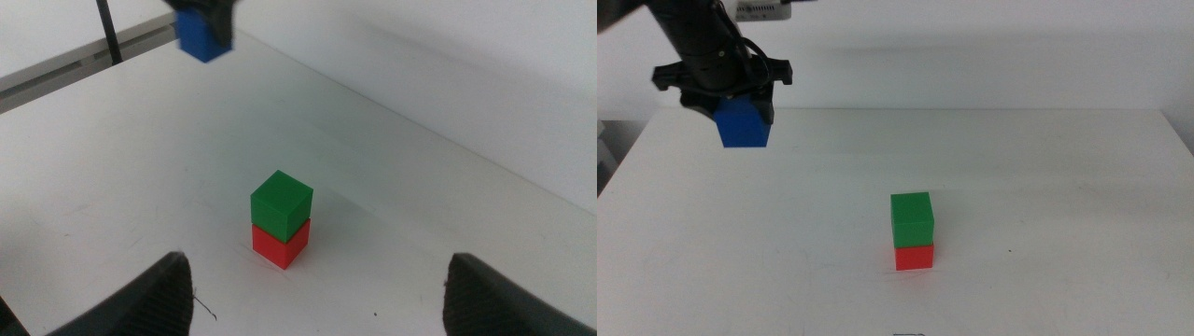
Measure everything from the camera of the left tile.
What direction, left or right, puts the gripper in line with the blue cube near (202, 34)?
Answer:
It's left for the blue cube near (202, 34).
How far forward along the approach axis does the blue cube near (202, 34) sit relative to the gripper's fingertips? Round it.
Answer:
16 inches from the fingertips.
